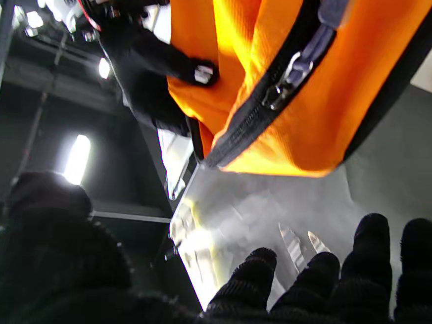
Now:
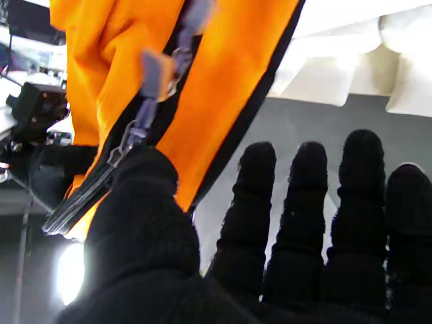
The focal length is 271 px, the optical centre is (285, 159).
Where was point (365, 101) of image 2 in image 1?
[422, 96]
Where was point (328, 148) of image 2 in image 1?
hidden
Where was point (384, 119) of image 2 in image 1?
out of view
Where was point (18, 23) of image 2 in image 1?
out of view
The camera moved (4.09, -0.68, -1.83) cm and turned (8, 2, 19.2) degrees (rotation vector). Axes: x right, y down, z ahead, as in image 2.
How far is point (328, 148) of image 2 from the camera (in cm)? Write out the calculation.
Same point in image 1: hidden, so can't triangulate
Depth ~ 76.0 cm
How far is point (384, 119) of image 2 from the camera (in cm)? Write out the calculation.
Same point in image 1: out of view, so can't triangulate
Depth ~ 67.6 cm
